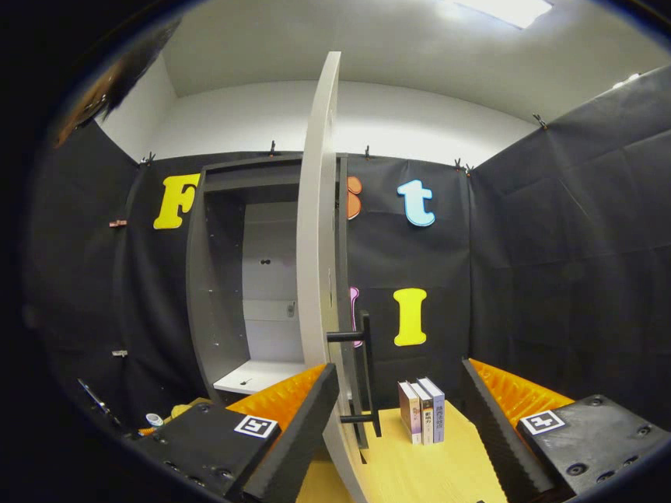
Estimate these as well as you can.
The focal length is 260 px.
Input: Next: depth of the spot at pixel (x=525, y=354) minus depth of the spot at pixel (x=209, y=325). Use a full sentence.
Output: The distance from the camera to the spot at pixel (x=525, y=354) exceeds that to the spot at pixel (x=209, y=325) by 3.7 inches.
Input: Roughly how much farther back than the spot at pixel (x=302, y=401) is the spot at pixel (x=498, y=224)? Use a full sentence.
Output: Behind the spot at pixel (x=302, y=401), at a greater camera distance, sits the spot at pixel (x=498, y=224), by 29.6 inches.
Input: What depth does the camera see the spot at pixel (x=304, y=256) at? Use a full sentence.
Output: The spot at pixel (x=304, y=256) appears at a camera distance of 6.0 inches.
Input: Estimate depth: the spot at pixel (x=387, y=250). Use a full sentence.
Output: The camera is separated from the spot at pixel (x=387, y=250) by 41.4 inches.
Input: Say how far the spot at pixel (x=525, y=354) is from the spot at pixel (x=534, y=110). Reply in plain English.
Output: Straight-line distance, the spot at pixel (x=525, y=354) to the spot at pixel (x=534, y=110): 93.8 inches.
